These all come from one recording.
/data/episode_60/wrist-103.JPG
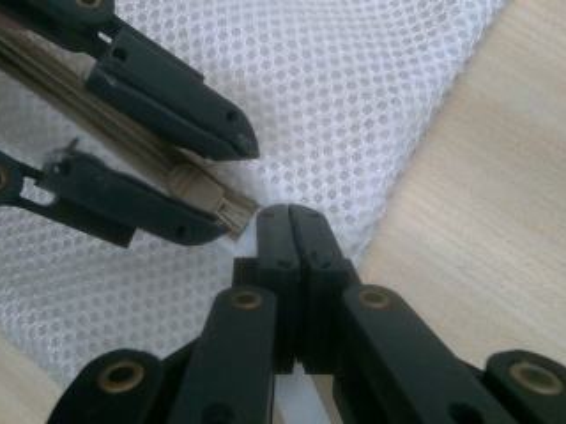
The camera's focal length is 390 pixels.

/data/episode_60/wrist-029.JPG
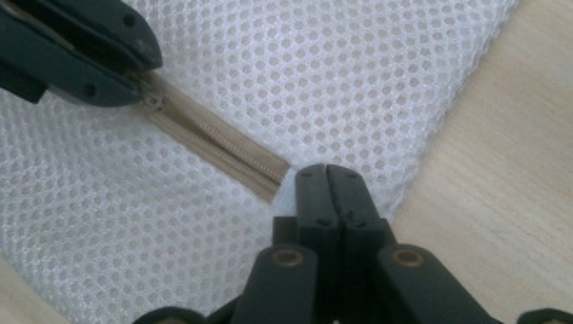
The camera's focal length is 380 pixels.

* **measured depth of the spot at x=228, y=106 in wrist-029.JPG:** 0.122 meters.
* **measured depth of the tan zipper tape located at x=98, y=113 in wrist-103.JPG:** 0.119 meters.
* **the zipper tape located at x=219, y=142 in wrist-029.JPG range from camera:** 0.121 meters.
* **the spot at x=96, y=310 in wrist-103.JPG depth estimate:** 0.112 meters.
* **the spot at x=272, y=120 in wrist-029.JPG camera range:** 0.119 meters.
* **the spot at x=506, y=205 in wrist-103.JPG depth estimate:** 0.115 meters.
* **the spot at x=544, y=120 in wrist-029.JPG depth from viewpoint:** 0.113 meters.
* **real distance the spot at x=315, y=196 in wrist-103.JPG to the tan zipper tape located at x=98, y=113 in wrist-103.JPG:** 0.074 meters.
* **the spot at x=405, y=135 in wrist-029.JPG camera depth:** 0.113 meters.
